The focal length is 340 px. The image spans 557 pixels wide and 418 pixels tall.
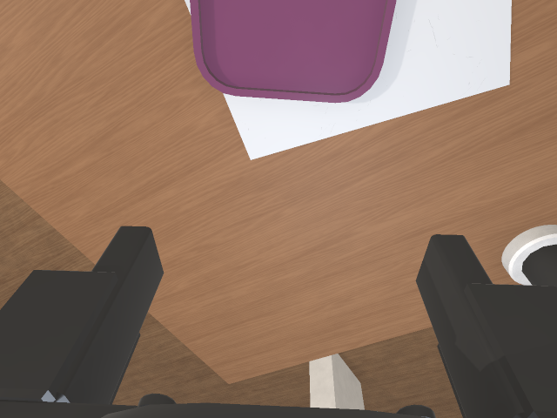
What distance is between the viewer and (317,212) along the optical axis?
1.446 feet

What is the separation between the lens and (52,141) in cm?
40.5

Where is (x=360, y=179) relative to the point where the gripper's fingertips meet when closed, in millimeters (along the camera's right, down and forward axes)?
(95, -48, 309)

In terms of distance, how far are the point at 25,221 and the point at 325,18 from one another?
154.8cm

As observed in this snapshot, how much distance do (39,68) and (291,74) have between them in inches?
10.40

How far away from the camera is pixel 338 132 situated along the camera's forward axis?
0.38 metres

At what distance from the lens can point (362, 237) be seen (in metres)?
0.46

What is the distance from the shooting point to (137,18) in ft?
1.08

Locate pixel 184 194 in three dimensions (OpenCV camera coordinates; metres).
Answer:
(-0.119, -0.018, 0.436)

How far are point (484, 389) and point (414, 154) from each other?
35.6cm

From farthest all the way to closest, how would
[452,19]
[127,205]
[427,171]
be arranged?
[127,205]
[427,171]
[452,19]

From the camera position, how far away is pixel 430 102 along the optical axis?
356 mm

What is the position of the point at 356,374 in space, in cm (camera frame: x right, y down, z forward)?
(42.6, 90.7, 187.8)

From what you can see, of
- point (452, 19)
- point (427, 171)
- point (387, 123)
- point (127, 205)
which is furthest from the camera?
point (127, 205)

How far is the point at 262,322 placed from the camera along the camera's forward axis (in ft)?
1.86

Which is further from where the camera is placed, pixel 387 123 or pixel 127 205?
pixel 127 205

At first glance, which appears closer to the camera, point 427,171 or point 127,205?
point 427,171

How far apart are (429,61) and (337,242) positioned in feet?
0.79

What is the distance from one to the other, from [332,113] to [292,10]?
0.11m

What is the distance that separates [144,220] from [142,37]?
0.23 meters

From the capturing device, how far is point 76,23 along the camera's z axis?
1.095ft

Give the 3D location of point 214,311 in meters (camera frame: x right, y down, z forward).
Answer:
(-0.104, 0.166, 0.557)

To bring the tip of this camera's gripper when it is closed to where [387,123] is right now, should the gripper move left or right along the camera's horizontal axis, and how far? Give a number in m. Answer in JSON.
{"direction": "right", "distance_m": 0.115}

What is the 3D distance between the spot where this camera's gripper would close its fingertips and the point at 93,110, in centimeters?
36.9

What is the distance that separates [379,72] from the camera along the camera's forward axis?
0.33 meters

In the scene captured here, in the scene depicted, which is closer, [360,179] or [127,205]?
[360,179]
